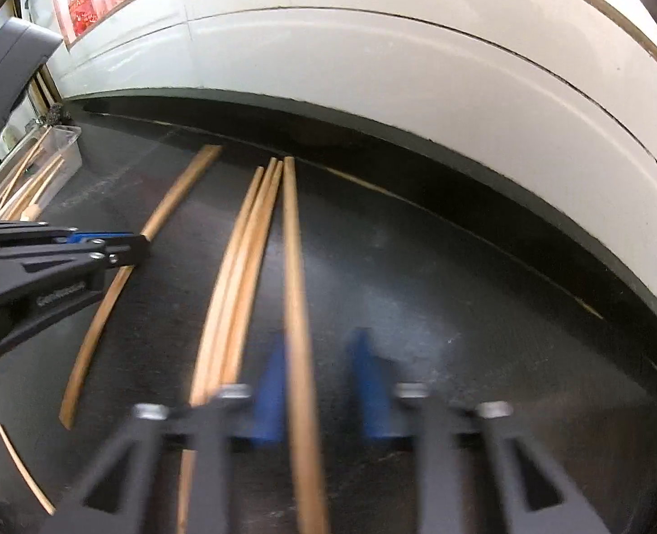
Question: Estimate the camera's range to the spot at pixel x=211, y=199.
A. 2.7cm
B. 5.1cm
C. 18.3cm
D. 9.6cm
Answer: C. 18.3cm

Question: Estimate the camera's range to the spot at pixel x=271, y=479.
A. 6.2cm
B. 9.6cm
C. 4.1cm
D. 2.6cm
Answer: B. 9.6cm

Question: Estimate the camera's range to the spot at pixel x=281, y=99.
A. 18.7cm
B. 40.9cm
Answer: A. 18.7cm

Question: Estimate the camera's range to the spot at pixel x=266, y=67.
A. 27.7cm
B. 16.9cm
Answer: B. 16.9cm

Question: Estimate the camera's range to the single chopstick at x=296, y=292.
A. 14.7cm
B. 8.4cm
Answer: A. 14.7cm

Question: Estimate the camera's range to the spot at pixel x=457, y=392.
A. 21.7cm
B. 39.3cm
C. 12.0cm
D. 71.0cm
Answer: C. 12.0cm

